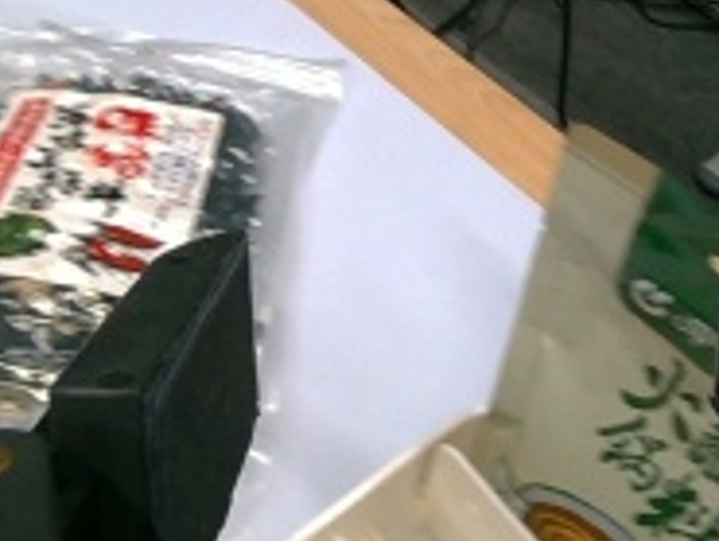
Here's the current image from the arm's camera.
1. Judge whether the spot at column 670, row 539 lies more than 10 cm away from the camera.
Yes
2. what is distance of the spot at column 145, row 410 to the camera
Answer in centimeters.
6.8 cm
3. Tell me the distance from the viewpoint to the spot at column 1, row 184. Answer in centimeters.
36.8 cm
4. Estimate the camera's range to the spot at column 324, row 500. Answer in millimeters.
327 mm
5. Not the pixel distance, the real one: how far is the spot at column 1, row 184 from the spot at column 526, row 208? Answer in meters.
0.248 m
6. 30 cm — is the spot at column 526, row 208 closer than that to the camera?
No
